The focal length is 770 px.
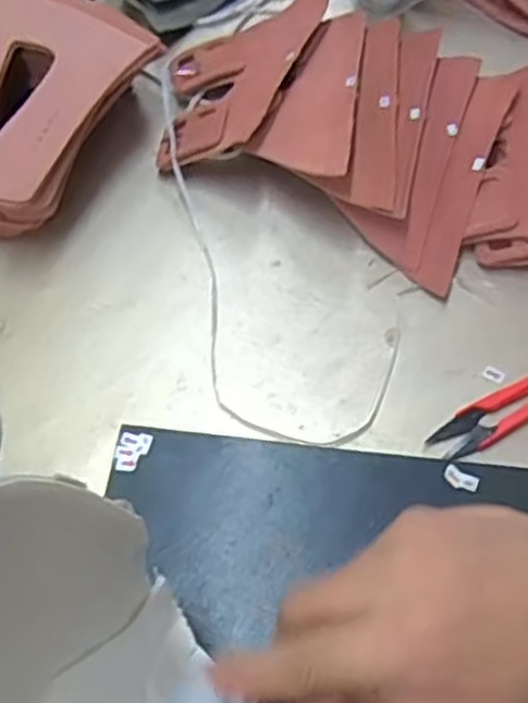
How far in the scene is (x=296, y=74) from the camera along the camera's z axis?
0.521 m

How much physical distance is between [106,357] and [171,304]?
52mm

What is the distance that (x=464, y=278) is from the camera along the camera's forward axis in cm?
46.3

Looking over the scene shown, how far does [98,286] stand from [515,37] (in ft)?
1.123

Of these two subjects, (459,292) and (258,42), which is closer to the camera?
(459,292)

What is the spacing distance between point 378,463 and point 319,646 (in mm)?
152

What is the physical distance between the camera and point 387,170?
47.1 cm

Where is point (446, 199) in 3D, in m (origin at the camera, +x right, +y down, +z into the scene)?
(0.109, -0.090, 0.471)

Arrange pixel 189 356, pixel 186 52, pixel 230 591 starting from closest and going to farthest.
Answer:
pixel 230 591 < pixel 189 356 < pixel 186 52

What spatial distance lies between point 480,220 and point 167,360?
204 millimetres

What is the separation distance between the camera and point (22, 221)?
0.480 meters

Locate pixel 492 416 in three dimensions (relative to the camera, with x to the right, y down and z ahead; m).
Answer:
(0.124, 0.036, 0.420)

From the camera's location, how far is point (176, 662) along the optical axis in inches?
13.21

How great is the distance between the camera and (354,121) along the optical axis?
480 mm

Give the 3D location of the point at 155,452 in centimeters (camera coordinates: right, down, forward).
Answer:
(-5.8, 5.4, 40.3)

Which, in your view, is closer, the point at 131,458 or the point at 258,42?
the point at 131,458

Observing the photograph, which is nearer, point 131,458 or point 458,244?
point 131,458

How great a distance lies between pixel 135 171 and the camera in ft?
1.726

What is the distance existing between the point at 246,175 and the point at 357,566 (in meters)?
0.319

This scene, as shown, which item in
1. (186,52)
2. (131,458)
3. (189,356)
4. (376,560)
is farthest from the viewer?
(186,52)

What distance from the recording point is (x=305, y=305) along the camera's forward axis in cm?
46.6

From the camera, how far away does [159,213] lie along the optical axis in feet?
1.662

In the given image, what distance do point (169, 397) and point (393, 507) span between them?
14.4 cm
